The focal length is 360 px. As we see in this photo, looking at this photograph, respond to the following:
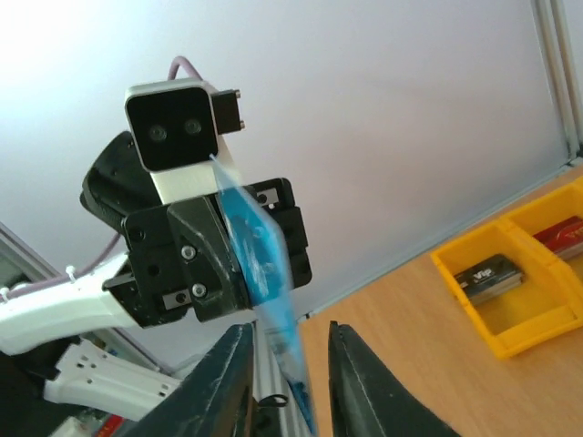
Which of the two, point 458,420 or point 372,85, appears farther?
point 372,85

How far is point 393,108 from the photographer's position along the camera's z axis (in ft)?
2.124

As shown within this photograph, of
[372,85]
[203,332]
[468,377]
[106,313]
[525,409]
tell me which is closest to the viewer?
[106,313]

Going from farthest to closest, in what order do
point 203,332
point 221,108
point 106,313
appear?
point 203,332 > point 106,313 > point 221,108

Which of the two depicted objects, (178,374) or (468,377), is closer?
(468,377)

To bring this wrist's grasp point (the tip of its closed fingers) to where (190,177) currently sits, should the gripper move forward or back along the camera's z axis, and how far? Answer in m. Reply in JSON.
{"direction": "forward", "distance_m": 0.106}

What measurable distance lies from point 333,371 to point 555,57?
2.565 feet

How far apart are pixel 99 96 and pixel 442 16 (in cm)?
57.7

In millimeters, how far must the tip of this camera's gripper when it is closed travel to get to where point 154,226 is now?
126

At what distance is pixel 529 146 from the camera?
714 mm

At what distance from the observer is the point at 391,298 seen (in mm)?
660

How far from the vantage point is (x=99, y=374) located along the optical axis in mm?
431

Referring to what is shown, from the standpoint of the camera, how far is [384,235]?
2.488ft

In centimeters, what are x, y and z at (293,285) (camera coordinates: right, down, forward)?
(0.3, 4.2, 21.8)

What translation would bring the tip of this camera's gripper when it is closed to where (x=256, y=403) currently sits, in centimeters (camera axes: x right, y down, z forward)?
(-5.6, 28.4, 50.7)

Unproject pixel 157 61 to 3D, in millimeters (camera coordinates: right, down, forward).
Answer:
(-207, -243, 559)

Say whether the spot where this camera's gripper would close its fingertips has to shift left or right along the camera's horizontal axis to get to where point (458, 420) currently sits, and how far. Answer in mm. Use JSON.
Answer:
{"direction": "right", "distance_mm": 212}

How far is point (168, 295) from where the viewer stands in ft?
0.679

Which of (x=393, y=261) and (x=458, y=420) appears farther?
(x=393, y=261)

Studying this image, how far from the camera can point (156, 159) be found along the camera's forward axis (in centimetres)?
19.1

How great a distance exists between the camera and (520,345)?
44.0cm

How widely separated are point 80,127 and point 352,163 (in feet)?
1.559

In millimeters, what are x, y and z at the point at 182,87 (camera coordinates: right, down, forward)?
(-54, -65, 182)

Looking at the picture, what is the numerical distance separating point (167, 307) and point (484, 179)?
28.23 inches

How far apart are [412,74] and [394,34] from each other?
7.5 centimetres

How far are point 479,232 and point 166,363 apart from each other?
726mm

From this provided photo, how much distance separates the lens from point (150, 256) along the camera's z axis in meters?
0.199
